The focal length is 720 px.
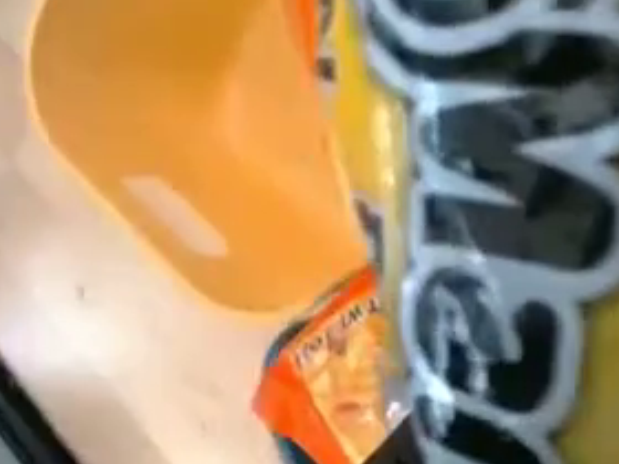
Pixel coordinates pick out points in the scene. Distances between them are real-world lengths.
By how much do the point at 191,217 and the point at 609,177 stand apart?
23.0 cm

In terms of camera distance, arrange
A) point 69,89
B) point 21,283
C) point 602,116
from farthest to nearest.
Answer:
point 21,283
point 69,89
point 602,116

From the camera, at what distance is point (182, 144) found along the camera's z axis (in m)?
0.302

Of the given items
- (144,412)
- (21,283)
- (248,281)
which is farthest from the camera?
(21,283)

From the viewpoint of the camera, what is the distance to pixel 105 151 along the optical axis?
0.279 m

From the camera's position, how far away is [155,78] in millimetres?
301

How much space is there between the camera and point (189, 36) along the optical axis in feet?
0.990

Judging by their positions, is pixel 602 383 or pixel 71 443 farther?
pixel 71 443

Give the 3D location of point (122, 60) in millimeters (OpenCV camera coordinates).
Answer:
(-67, -64, 292)

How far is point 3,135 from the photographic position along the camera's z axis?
424 mm

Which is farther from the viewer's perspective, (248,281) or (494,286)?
(248,281)

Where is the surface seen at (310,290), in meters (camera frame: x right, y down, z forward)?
(0.001, 0.018, 0.228)

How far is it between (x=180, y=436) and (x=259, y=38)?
177 millimetres

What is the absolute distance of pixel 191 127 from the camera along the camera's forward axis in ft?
1.010

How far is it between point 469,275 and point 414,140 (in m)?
0.011

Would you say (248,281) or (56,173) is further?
(56,173)

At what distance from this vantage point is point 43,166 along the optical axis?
0.402 meters

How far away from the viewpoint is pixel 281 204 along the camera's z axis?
29.1 centimetres

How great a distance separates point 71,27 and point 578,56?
26.0 cm

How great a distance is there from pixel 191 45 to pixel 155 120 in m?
0.034

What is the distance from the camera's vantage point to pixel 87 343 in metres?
0.382

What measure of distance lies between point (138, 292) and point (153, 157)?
9.1 cm

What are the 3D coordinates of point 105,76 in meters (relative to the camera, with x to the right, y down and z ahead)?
(-0.073, -0.057, 0.289)
